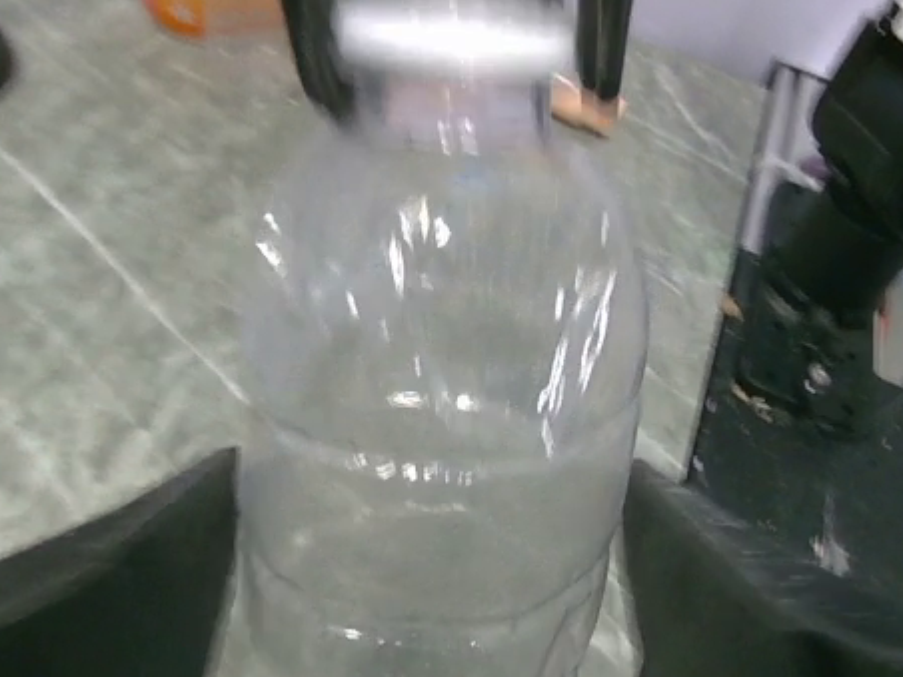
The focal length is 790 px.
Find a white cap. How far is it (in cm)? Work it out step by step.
Pixel: (388, 30)
Edge pixels: (333, 25), (574, 52)
Span in the image = √((574 - 333)² + (52 - 25)²) = 243 px
True span ≈ 3.0 cm
Depth = focal length × true span / span in the image = 790 × 3.0 / 243 = 9.8 cm
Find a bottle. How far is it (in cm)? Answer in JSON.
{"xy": [450, 306], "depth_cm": 10.2}
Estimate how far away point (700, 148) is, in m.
0.533
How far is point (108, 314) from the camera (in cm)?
33.7
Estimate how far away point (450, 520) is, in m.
0.107
